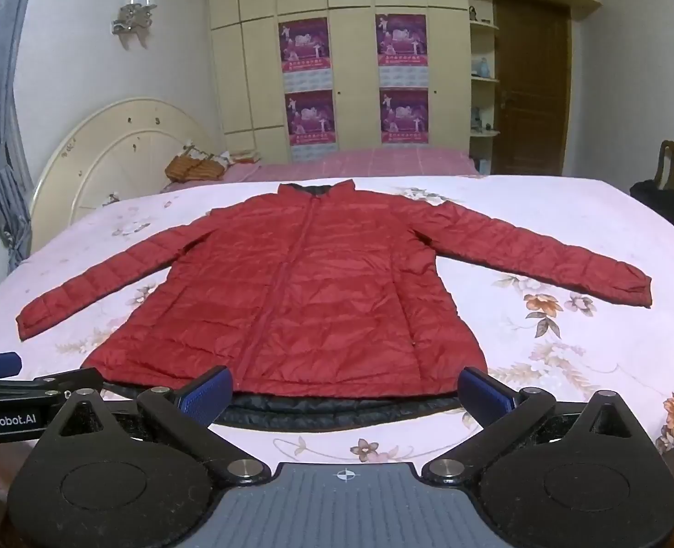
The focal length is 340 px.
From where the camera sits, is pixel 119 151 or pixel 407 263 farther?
pixel 119 151

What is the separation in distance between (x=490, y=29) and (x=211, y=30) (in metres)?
2.293

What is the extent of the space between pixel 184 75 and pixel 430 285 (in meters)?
2.471

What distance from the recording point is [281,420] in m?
0.266

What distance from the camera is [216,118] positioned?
2487mm

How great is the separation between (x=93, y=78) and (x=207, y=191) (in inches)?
49.73

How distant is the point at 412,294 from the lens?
0.348 meters

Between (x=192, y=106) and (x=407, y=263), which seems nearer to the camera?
(x=407, y=263)

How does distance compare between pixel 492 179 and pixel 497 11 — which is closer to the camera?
pixel 492 179

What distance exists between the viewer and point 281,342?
0.989 ft

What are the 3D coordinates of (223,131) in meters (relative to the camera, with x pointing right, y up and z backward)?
(-0.952, 1.196, -2.604)

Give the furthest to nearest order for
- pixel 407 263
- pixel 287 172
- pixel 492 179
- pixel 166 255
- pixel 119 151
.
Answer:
1. pixel 287 172
2. pixel 119 151
3. pixel 492 179
4. pixel 166 255
5. pixel 407 263

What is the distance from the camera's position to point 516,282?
0.406 m

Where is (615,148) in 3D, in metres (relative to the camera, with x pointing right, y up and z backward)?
(2.384, 1.120, -2.100)

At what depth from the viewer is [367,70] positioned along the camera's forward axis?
225.5 centimetres

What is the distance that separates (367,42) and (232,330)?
100.71 inches

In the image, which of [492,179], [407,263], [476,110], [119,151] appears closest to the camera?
[407,263]

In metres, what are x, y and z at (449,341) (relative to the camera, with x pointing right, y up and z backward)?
(0.095, -0.057, -0.278)

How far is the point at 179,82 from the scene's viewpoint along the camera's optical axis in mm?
1955

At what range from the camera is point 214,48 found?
87.29 inches

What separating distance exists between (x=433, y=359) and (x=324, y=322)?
0.108 m

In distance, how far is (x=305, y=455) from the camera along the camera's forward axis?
237mm

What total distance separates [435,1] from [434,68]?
22.08 inches
